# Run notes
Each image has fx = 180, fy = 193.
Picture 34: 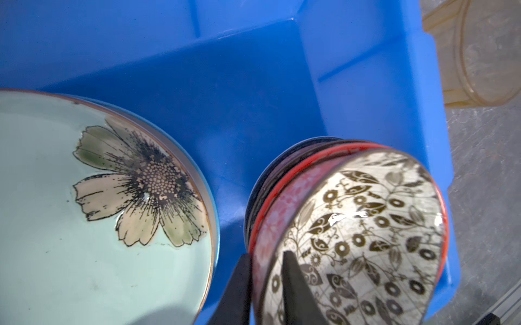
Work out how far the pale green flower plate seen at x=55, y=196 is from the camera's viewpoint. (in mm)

119

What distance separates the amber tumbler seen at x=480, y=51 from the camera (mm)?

122

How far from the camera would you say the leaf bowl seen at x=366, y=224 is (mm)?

128

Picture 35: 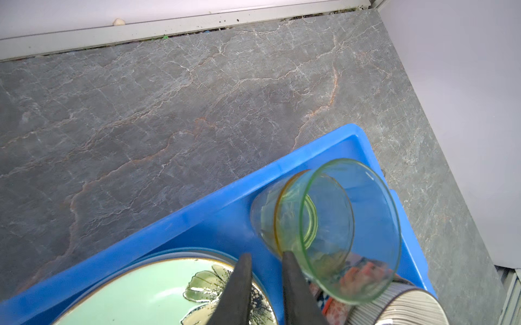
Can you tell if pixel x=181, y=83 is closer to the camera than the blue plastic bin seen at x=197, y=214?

No

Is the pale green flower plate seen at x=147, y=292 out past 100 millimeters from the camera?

Yes

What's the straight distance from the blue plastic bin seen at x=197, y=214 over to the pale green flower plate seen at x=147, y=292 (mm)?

90

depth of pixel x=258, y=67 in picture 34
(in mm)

171

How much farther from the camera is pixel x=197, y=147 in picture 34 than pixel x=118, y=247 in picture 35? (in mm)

63

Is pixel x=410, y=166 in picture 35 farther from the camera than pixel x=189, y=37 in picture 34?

Yes

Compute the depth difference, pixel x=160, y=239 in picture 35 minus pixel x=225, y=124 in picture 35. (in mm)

-130

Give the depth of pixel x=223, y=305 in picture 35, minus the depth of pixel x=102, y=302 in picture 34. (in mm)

-70

